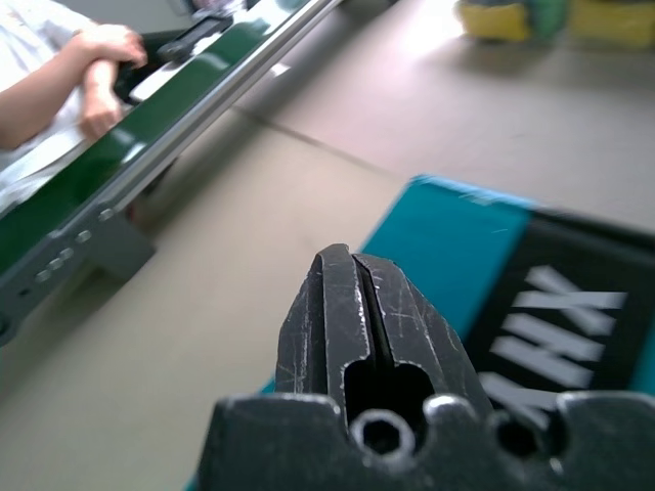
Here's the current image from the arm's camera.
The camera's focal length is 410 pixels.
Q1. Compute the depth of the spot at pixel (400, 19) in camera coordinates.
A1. 414 mm

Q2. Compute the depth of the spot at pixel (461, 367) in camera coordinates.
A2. 63 mm

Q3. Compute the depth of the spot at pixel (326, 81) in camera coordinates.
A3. 397 mm

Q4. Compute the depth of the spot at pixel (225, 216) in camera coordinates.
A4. 336 mm

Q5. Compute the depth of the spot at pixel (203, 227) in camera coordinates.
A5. 337 mm

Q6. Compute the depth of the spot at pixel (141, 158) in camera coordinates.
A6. 319 mm

